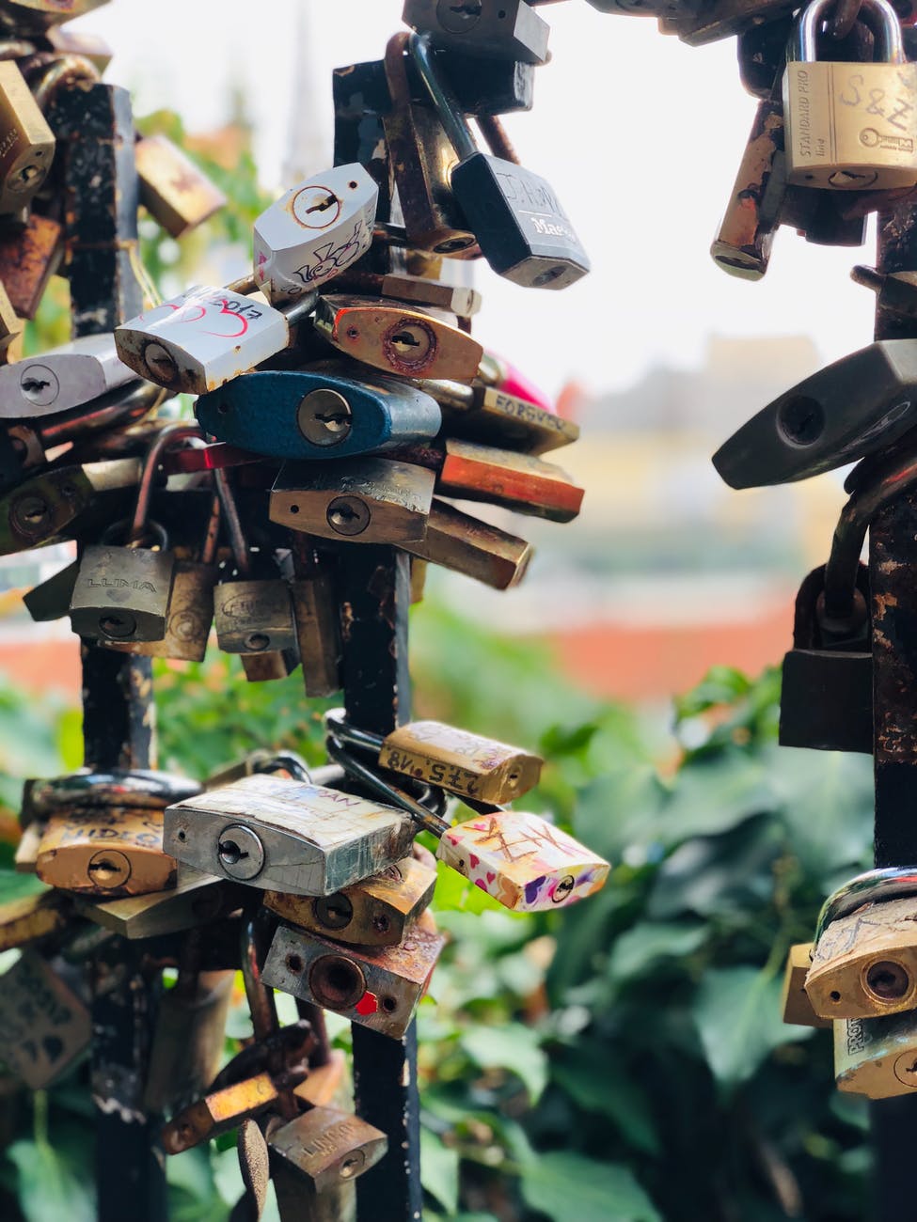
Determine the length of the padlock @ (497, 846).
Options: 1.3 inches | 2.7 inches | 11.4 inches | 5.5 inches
2.7 inches
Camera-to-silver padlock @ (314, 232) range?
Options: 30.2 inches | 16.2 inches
16.2 inches
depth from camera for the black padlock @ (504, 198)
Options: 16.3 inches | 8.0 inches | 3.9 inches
16.3 inches
